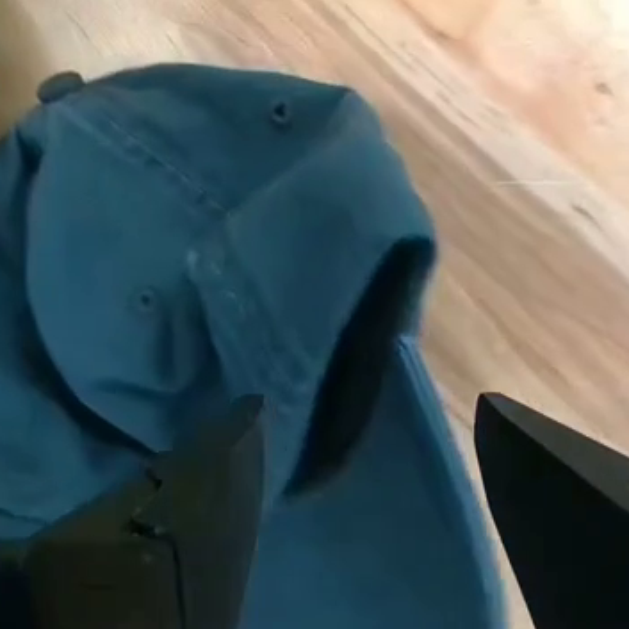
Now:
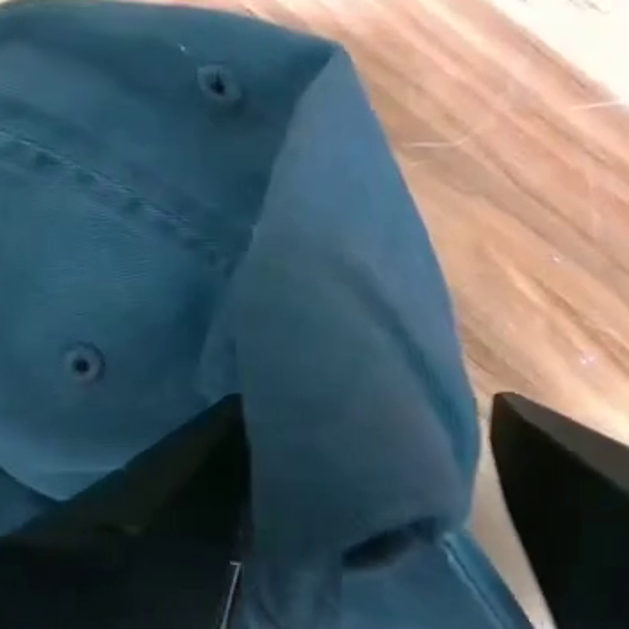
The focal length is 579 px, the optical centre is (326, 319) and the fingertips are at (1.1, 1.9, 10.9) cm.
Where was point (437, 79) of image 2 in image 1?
[414, 157]
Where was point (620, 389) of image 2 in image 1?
[520, 369]
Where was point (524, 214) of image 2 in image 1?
[464, 246]
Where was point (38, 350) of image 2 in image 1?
[118, 289]
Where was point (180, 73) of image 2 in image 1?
[259, 106]
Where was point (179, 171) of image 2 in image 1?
[236, 175]
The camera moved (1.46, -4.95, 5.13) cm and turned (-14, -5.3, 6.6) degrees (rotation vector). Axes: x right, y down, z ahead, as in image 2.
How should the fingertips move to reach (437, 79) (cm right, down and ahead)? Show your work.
Same point in image 1: (414, 157)
Lens distortion: small
With the camera's turn undone = (414, 157) rotated by (14, 5.3, -6.6) degrees = (452, -29)
Parallax in y = -29 - 79 = -108 px
Pixels from centre = -29 - 319 = -348 px
Depth = (focal length × move down - pixels from centre × move ahead) / parallax = (579 × (-4.95) - (-348) × 5.13) / (-108) = (-2866.05 - (-1785.24)) / (-108) = -1080.81 / (-108) = 10.0 cm
Right of the camera = (x - centre x) × depth / focal length = (437 - 326) × 10.0 / 579 = 1.9 cm
Down from the camera = (y - centre y) × depth / focal length = (79 - 319) × 10.0 / 579 = -4.1 cm
From the fingertips = (right, down, depth) - fingertips = (1.9, -4.1, 10.0) - (1.1, 1.9, 10.9) = (0.8, -6.0, -0.9) cm
Would the fingertips close on that exact spot? no
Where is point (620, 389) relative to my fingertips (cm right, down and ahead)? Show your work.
Same point in image 1: (520, 369)
Lens distortion: small
With the camera's turn undone = (520, 369) rotated by (14, 5.3, -6.6) degrees = (581, 199)
Parallax in y = 199 - 389 = -190 px
Pixels from centre = 199 - 319 = -120 px
Depth = (focal length × move down - pixels from centre × move ahead) / parallax = (579 × (-4.95) - (-120) × 5.13) / (-190) = (-2866.05 - (-615.6)) / (-190) = -2250.45 / (-190) = 11.8 cm
Right of the camera = (x - centre x) × depth / focal length = (620 - 326) × 11.8 / 579 = 6.0 cm
Down from the camera = (y - centre y) × depth / focal length = (389 - 319) × 11.8 / 579 = 1.4 cm
From the fingertips = (right, down, depth) - fingertips = (6.0, 1.4, 11.8) - (1.1, 1.9, 10.9) = (4.9, -0.5, 0.9) cm
Would the fingertips close on that exact spot? maybe
